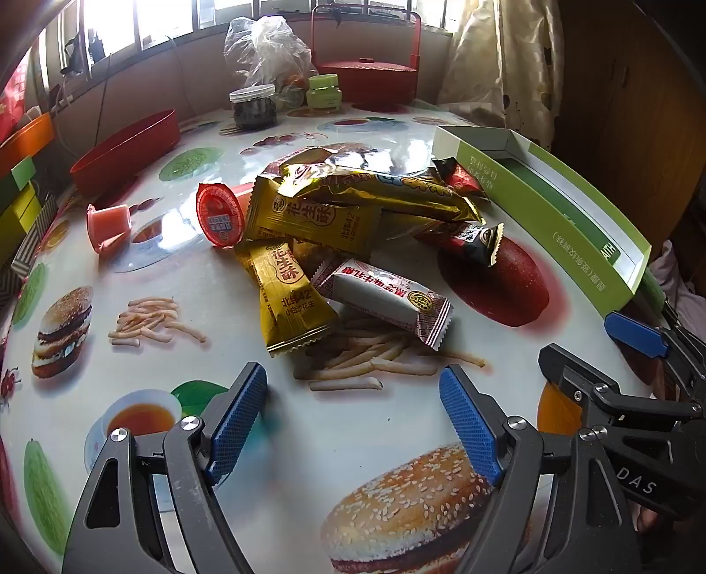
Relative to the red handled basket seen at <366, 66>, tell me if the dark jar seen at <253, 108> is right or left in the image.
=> left
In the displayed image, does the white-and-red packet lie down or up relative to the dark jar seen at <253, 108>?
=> down
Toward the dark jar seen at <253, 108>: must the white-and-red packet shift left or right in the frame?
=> left
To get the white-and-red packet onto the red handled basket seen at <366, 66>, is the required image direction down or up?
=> up
